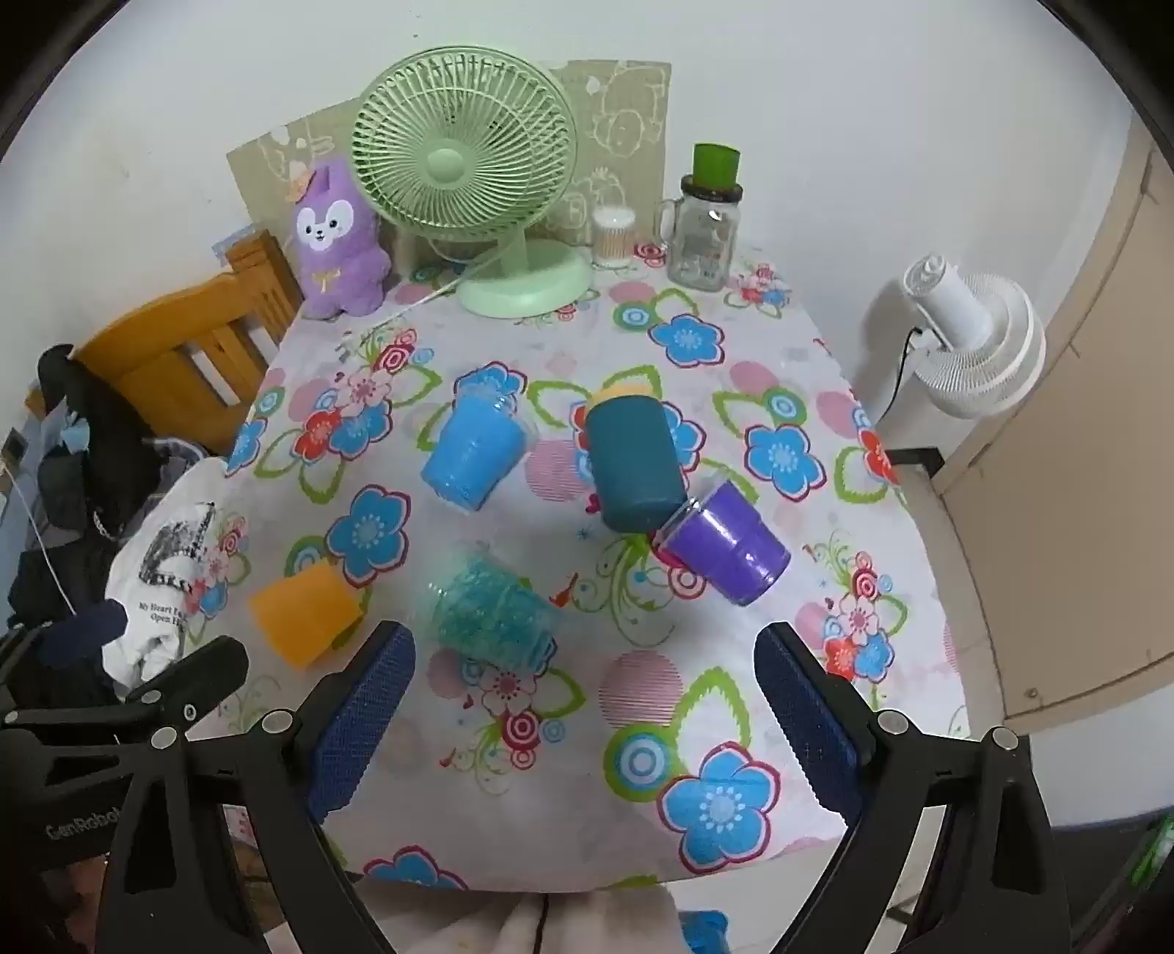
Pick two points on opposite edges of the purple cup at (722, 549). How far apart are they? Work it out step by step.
True span ≈ 5.7 cm
Opposite edges: (698, 574), (758, 514)
Span in the image = √((758 - 698)² + (574 - 514)²) = 85 px
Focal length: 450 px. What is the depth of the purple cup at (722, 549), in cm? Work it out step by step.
Distance from the camera = focal length · true span / span in the image = 450 · 5.7 / 85 = 30.2 cm
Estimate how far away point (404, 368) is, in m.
0.455
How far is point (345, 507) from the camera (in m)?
0.368
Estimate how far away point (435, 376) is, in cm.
44.4
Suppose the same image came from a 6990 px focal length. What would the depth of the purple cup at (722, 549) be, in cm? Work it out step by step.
Distance from the camera = focal length · true span / span in the image = 6990 · 5.7 / 85 = 468.7 cm
